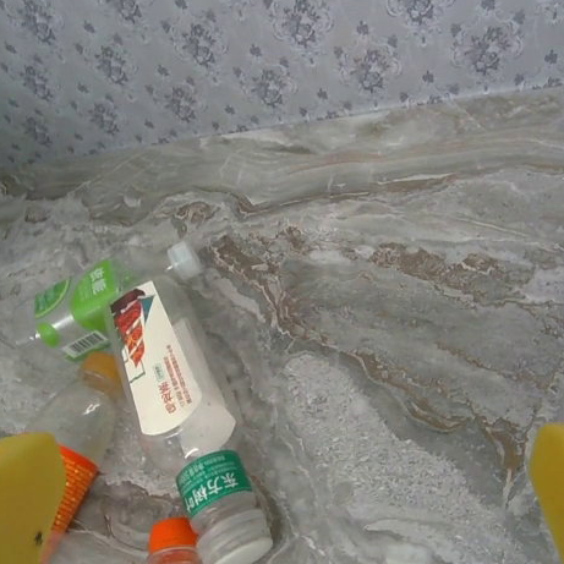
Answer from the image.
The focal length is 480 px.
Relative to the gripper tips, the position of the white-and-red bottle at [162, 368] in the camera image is higher.
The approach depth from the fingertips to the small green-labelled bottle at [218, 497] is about 11.8 cm.
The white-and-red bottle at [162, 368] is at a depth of 30.9 cm.
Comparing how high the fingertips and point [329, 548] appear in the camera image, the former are higher.
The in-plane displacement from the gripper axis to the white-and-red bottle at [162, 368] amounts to 8.4 cm left and 11.7 cm down.
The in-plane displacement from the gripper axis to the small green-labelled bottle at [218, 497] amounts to 4.2 cm left and 15.7 cm down.
